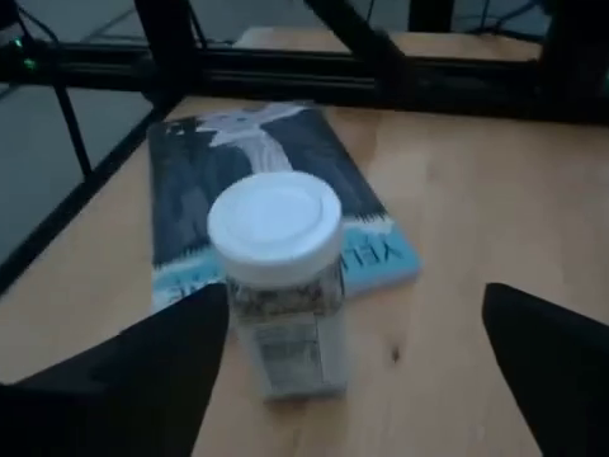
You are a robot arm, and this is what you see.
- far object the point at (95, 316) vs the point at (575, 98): the point at (575, 98)
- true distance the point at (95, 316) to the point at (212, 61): 30.5 centimeters
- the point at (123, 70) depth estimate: 44.9 centimeters
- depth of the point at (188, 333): 8.2 centimeters
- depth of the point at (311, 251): 12.6 centimeters
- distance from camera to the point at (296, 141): 34.0 centimeters
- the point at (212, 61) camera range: 44.3 centimeters
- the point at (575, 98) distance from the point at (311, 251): 32.0 centimeters
